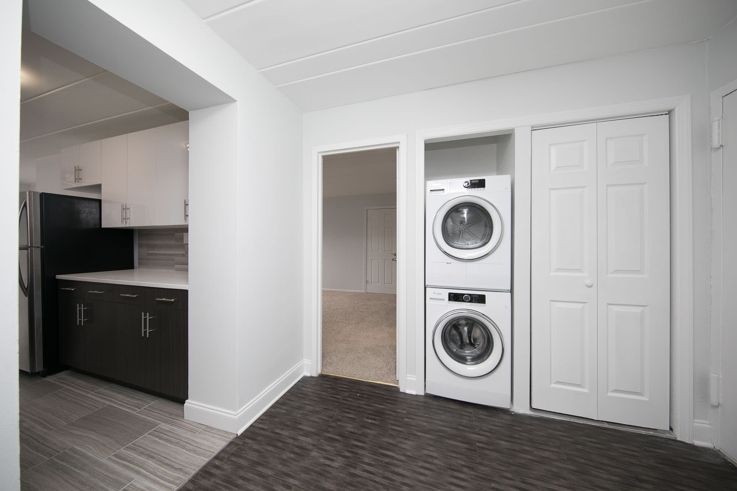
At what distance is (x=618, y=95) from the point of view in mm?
1744

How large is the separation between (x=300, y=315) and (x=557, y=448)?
206cm

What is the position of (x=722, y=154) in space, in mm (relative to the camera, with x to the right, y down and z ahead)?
(2089, -539, 1550)

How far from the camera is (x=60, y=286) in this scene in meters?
2.40

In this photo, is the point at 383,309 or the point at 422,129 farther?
the point at 383,309

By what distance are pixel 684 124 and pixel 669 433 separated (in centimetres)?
196

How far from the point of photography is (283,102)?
2.22 metres

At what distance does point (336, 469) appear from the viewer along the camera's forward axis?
4.70 ft

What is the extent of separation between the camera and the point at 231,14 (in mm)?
1436

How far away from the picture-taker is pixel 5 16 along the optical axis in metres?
0.81

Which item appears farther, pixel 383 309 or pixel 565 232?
pixel 383 309

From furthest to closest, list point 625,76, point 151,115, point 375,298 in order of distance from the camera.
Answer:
point 375,298
point 151,115
point 625,76

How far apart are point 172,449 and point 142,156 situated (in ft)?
8.04

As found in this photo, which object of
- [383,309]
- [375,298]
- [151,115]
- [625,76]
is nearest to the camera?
[625,76]

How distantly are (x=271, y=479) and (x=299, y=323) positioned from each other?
46.8 inches

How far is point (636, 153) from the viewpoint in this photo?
1.73 meters

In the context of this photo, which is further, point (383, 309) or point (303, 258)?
point (383, 309)

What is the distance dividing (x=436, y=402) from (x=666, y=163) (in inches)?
88.8

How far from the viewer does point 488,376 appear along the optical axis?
6.46ft

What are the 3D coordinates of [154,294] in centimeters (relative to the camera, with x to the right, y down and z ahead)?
(-161, 37, 198)

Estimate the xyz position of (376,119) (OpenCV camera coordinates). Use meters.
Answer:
(0.07, -1.10, 2.28)

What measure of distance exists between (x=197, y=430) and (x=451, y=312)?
194cm

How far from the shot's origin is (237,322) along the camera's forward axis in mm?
1709
